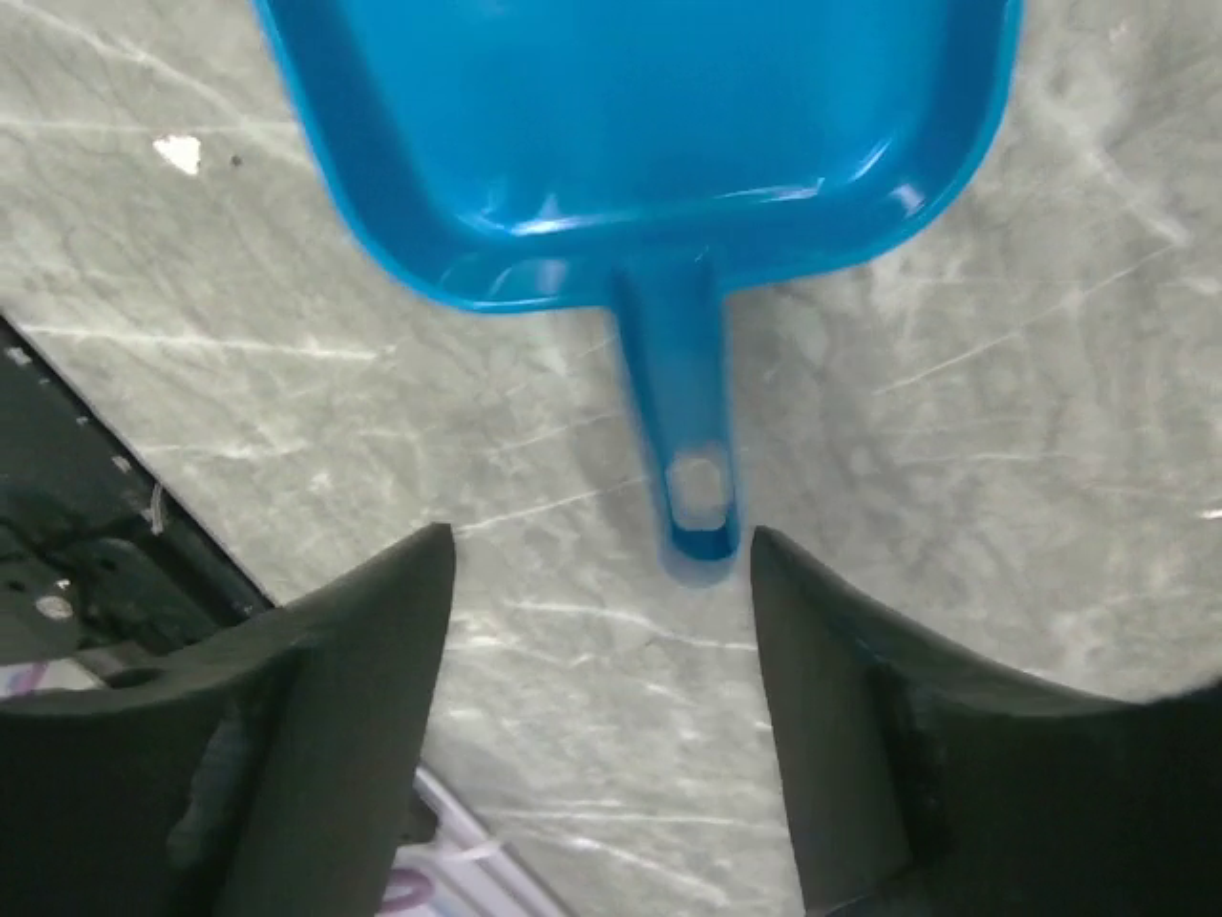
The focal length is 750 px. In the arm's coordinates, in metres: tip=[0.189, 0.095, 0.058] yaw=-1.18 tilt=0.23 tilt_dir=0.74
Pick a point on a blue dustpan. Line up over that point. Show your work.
Blue dustpan: at (642, 157)
Going straight down, the gripper lands at: (622, 406)
Error right in the image ≈ 0.005 m
Error up in the image ≈ 0.062 m
Image right, in the arm's axes = (cos(yaw), sin(yaw)) = (cos(-1.18), sin(-1.18)) = (0.381, -0.925)
Image up, in the arm's axes = (-sin(yaw), cos(yaw)) = (0.925, 0.381)
Move = error right * image right + error up * image up = 0.005 * (0.381, -0.925) + 0.062 * (0.925, 0.381) = (0.059, 0.019) m
New position = tip + move = (0.189, 0.095) + (0.059, 0.019) = (0.248, 0.114) m
Distance to move = sqrt(0.059^2 + 0.019^2) = 0.062 m
Lined up before moving (within 0.02 m)? 0.062 >= 0.02, so no
